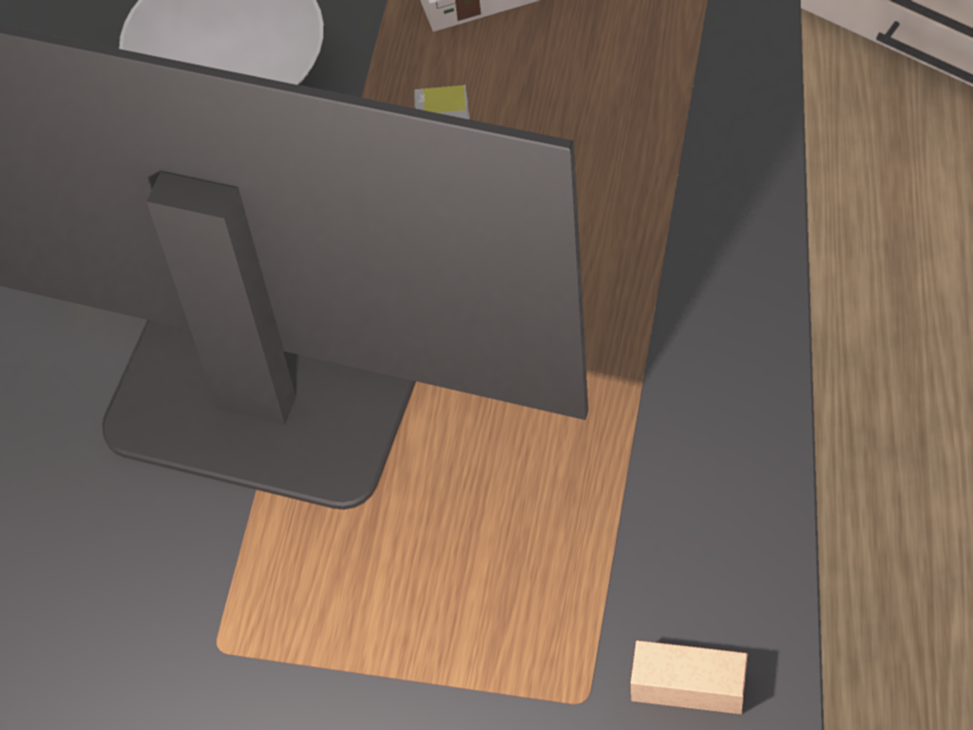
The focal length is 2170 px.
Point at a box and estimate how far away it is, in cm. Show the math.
Position in the image: (688, 677)
Endpoints: (633, 670), (744, 683)
Apparent span = √((744 - 633)² + (683 - 670)²) = 112 px
Real span ≈ 7.7 cm
Distance = focal length · real span / apparent span = 2170 · 7.7 / 112 = 149.2 cm
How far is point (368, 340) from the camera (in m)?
1.548
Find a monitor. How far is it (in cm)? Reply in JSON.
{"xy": [286, 258], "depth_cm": 148.4}
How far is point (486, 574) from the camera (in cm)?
157.6
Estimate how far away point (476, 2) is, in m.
1.833
